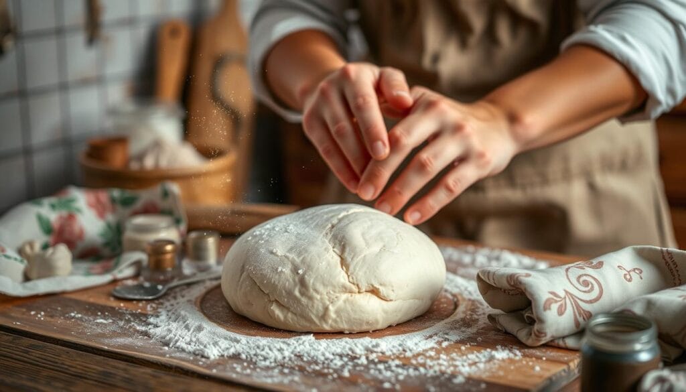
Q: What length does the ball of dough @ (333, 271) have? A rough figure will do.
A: 0.2 m
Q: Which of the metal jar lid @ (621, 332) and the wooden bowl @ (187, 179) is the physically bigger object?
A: The wooden bowl
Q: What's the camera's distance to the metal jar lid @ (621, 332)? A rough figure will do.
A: 1.2 m
